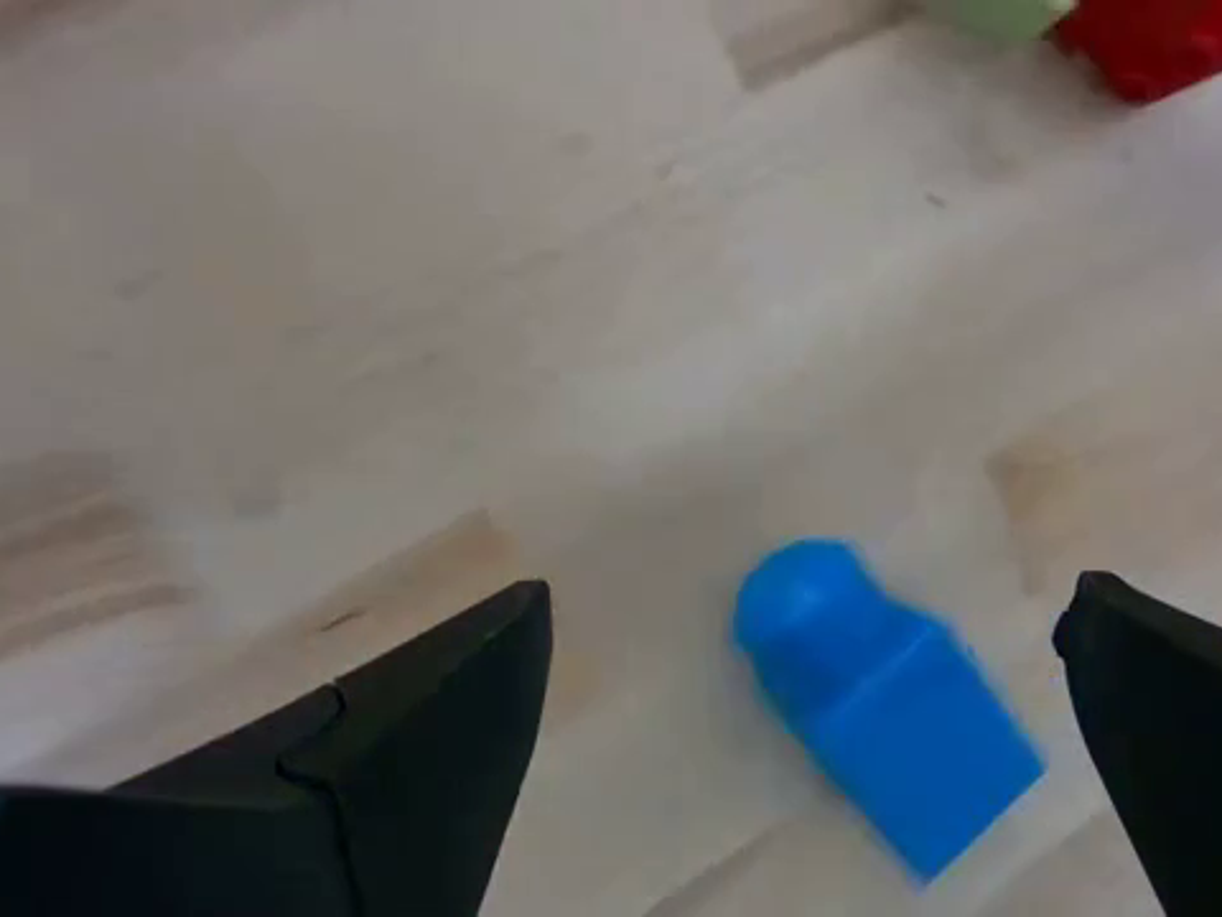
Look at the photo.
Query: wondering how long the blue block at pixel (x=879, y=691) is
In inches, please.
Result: roughly 2.4 in
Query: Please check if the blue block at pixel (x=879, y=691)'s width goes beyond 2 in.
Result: no
